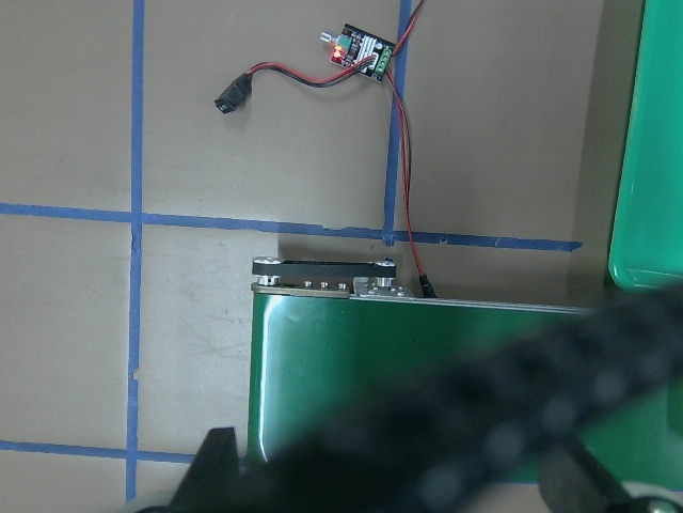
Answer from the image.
Between the spot at pixel x=76, y=215 and the spot at pixel x=608, y=483, the one that comes first in depth is the spot at pixel x=608, y=483.
A straight line from the spot at pixel x=76, y=215 to the spot at pixel x=354, y=51 would be 11.9 in long.
The spot at pixel x=596, y=52 appears at a camera distance of 17.8 in.
